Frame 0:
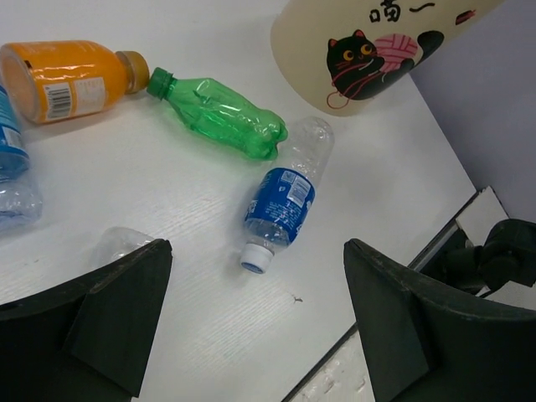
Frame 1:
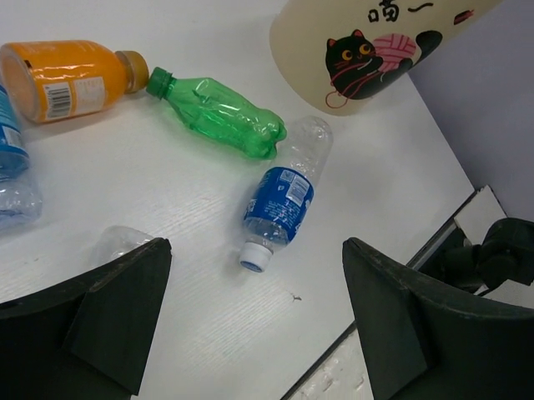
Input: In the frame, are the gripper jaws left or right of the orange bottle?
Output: right
